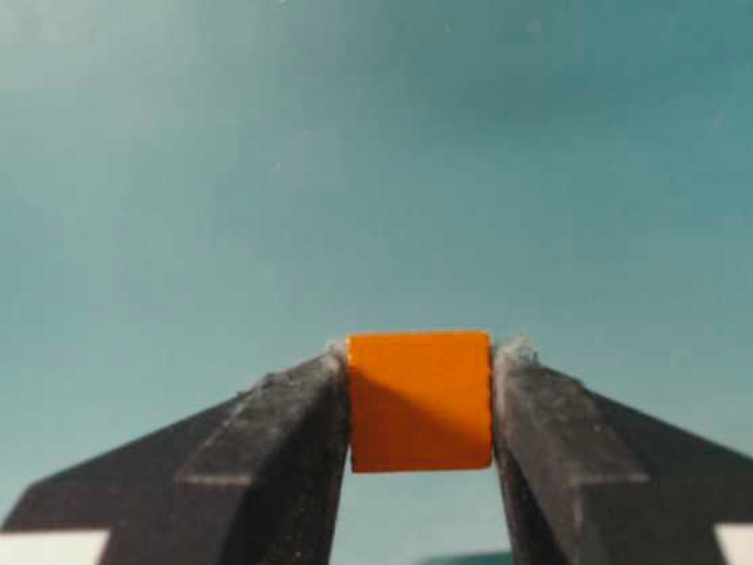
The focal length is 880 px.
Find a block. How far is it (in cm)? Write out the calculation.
Location: (421, 400)
Opposite edges: (418, 333), (422, 471)
Apparent span = √((422 - 418)² + (471 - 333)²) = 138 px
True span ≈ 2.4 cm
Distance = focal length · true span / apparent span = 880 · 2.4 / 138 = 15.3 cm
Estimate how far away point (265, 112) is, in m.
0.31
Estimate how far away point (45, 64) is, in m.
0.32
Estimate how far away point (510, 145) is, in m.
0.30
